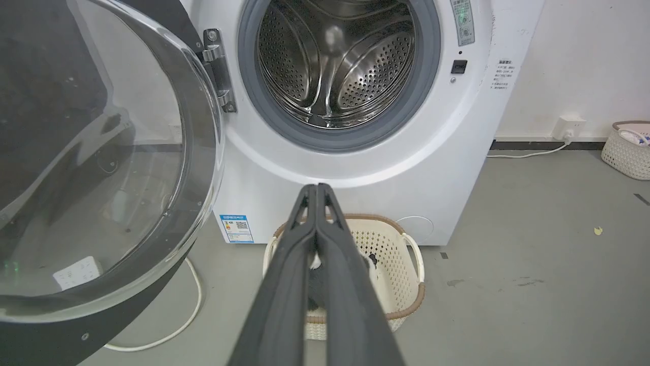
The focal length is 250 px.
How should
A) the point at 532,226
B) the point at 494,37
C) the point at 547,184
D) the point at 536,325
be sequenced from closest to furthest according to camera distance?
the point at 494,37 → the point at 536,325 → the point at 532,226 → the point at 547,184

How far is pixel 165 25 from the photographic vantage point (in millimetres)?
299

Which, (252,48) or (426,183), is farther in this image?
(426,183)

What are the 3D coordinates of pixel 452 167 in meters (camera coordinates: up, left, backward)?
(0.021, -0.264, -0.504)

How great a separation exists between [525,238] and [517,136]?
0.536 m

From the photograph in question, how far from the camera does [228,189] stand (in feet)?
1.849

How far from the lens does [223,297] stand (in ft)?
1.948

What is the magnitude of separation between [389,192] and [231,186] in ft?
1.163

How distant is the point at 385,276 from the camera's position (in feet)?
1.924

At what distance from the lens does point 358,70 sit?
0.673 metres

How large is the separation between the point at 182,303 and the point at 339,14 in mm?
796

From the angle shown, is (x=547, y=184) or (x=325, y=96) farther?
(x=547, y=184)

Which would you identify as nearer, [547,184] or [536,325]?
[536,325]

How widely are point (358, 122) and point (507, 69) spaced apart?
0.860 ft

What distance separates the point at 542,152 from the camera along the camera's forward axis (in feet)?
3.408

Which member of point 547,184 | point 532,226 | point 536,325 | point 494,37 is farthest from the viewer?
point 547,184

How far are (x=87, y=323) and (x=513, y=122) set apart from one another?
1.343 metres

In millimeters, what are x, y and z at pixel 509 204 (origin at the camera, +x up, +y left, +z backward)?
(-90, -625, -817)

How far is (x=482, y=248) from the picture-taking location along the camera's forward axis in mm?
684

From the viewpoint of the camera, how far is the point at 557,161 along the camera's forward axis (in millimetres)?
988

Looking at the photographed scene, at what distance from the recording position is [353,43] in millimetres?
641

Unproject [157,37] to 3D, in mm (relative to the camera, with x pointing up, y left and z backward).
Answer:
(134, 159, -229)

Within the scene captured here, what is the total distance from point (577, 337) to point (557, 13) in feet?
3.134
